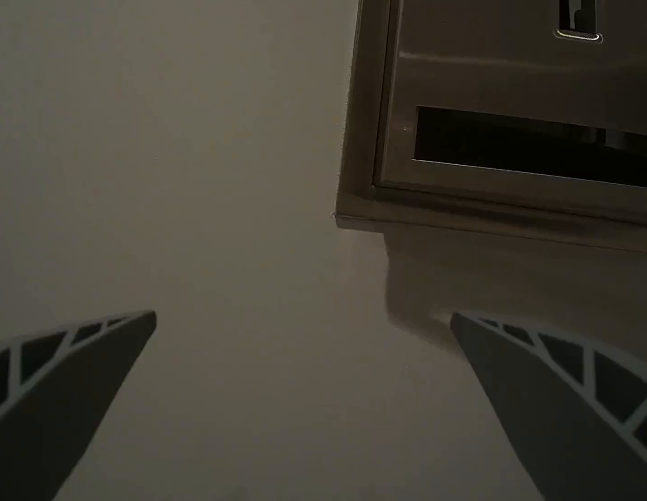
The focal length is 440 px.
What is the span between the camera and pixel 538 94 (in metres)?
0.28

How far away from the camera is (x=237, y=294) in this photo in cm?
32.1

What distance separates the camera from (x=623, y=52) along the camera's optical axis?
0.904 feet

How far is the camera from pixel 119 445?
0.31 m

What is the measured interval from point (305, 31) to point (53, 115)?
0.20 meters

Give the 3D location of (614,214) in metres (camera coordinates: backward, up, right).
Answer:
(-0.327, 0.025, 0.225)

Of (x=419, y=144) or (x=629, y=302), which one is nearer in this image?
(x=419, y=144)

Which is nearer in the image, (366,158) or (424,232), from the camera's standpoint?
(366,158)

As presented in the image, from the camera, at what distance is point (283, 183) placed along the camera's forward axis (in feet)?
1.06

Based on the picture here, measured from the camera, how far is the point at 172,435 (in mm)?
318

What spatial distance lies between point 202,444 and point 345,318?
0.14 m

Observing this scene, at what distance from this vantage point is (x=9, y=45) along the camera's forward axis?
10.97 inches

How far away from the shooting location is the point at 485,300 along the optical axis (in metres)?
0.36

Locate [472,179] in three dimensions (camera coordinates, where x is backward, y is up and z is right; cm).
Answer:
(-29.3, 4.6, 10.1)

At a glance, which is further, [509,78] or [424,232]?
[424,232]

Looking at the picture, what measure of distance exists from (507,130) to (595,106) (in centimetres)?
6.1

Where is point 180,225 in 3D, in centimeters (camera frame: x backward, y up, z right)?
(-31.1, 1.6, -10.2)

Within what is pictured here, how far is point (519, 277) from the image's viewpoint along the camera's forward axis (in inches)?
14.24

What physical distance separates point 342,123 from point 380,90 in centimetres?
4.1

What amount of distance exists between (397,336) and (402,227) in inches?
3.27

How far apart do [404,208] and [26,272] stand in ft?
0.92
